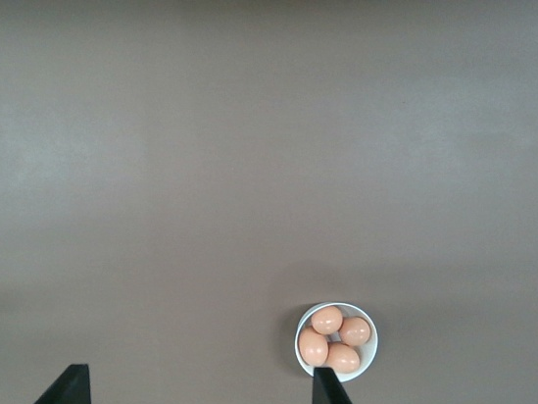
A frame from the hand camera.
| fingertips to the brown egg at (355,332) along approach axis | 0.361 metres. |
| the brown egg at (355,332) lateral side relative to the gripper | Right. |
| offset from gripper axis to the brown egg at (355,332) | Right 0.193 metres, then down 0.120 metres. |
